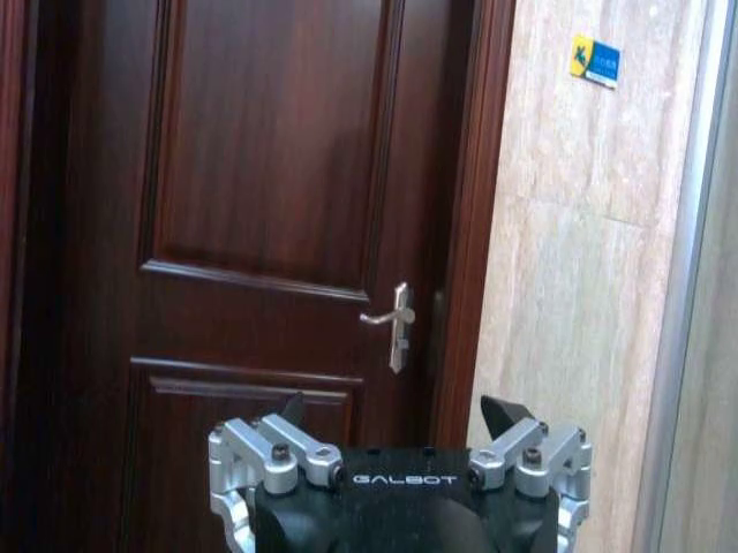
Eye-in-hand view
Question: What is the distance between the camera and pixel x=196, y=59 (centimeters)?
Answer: About 68.3 centimeters.

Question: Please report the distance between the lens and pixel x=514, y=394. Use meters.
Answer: About 0.774 meters.

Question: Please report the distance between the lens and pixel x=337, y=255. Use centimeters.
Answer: About 76.8 centimeters.

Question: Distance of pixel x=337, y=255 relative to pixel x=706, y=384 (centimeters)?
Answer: About 86.3 centimeters.

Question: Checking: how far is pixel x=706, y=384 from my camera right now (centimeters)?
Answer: About 85.2 centimeters.

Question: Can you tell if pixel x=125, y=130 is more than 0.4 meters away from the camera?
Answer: Yes.

